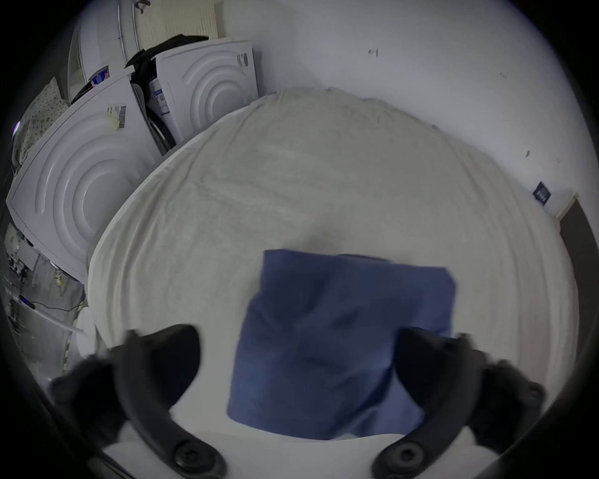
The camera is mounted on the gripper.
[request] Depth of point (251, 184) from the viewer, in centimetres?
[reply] ~27.5 cm.
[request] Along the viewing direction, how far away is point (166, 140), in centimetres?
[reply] ~50.3 cm.
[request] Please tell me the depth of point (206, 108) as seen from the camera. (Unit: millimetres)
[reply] ~547 mm.
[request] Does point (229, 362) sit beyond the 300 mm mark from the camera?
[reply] No.
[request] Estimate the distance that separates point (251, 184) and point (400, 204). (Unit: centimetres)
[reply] ~24.2 cm.
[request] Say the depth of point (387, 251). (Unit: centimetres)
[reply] ~21.2 cm.
